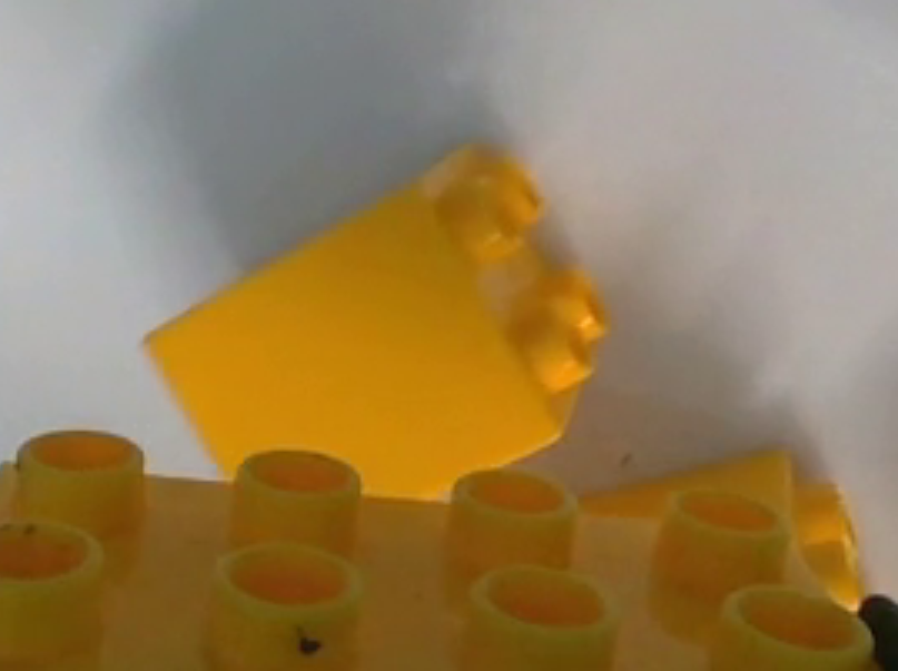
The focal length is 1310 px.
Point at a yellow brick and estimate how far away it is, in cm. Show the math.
Location: (418, 345)
Endpoints: (220, 465), (553, 267)
Size in pixels = sqrt((553 - 220)**2 + (465 - 267)**2) = 387 px
Real size ~ 4.5 cm
Depth = focal length * real size / size in pixels = 1310 * 4.5 / 387 = 15.2 cm
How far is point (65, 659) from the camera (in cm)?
7.7
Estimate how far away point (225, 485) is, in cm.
10.1
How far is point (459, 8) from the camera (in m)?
0.165
